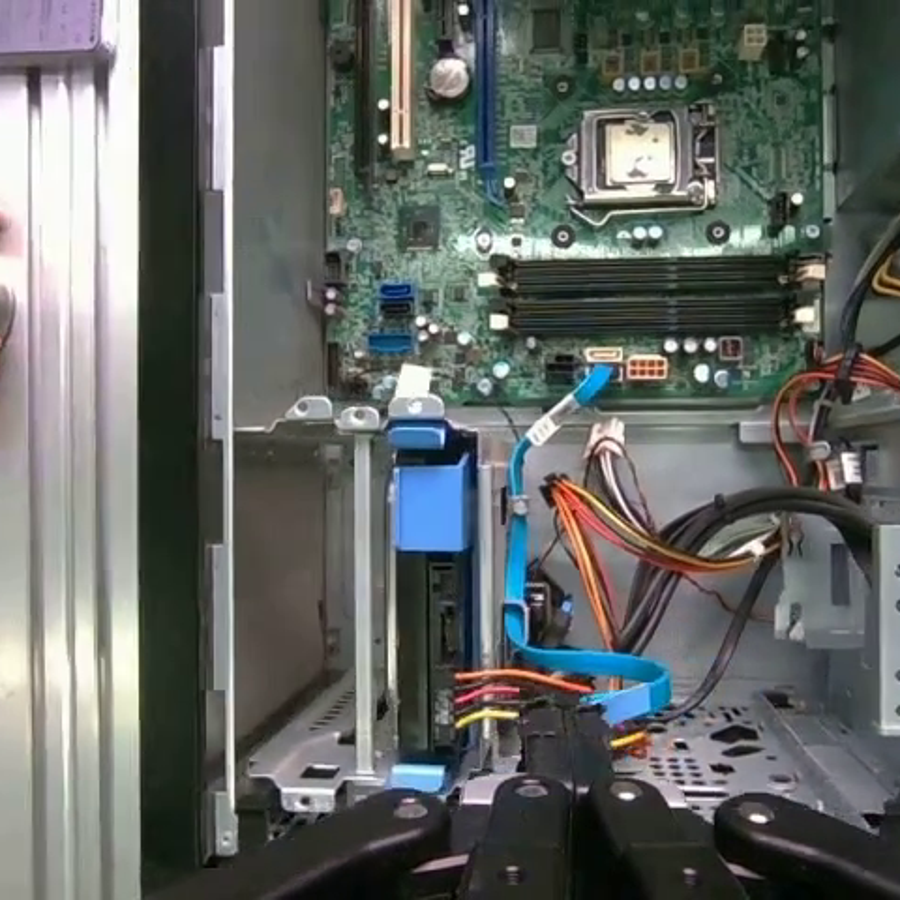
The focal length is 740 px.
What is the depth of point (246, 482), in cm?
29.0
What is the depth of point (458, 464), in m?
0.238
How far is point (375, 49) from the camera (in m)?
0.374
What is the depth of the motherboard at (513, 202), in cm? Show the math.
Actual size: about 24.6 cm
Opposite edges: (329, 202), (824, 202)
Apparent size = 824 - 329 = 495 px
Distance from the camera = focal length * actual size / apparent size = 740 * 24.6 / 495 = 36.8 cm
